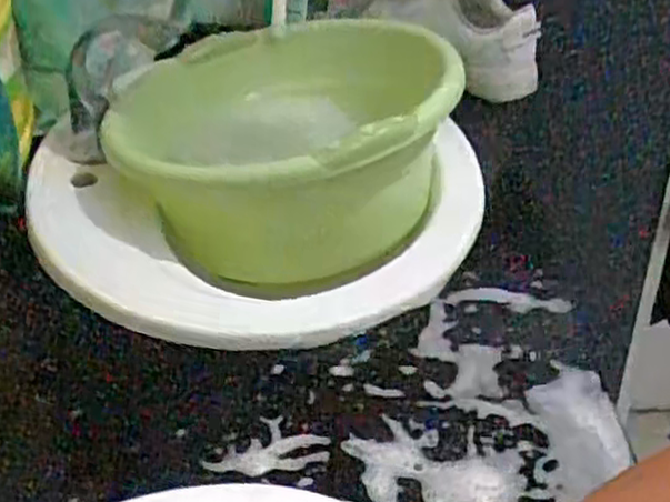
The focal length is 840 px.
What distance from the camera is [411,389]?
63.4 cm

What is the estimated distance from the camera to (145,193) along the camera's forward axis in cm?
74.9

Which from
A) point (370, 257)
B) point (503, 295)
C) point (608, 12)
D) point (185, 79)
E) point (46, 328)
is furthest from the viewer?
point (608, 12)

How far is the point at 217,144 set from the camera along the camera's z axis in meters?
0.973

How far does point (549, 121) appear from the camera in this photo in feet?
3.698

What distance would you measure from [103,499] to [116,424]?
0.056m

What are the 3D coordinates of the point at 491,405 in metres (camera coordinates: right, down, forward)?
(0.116, 0.115, 0.624)

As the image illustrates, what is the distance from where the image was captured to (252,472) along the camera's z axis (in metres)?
0.567

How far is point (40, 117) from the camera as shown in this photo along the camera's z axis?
3.016 feet

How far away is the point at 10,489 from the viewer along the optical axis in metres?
0.549

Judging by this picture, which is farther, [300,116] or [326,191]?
[300,116]

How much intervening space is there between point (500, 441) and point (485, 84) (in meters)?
0.537

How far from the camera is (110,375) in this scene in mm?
622

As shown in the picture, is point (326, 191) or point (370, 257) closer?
point (326, 191)

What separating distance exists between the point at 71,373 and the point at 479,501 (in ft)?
1.012

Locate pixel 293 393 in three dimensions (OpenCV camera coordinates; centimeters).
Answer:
(-3.1, 10.6, 62.1)

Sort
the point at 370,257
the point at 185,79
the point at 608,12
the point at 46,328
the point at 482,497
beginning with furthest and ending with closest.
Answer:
the point at 608,12
the point at 185,79
the point at 370,257
the point at 46,328
the point at 482,497

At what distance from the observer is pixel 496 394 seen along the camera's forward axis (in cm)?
63.3

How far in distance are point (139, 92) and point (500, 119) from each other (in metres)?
0.441

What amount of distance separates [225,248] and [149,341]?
0.494 ft

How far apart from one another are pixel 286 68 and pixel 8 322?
486mm

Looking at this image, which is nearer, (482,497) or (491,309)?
(482,497)

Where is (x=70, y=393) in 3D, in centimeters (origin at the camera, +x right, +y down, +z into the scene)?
(-19.3, 10.4, 60.6)
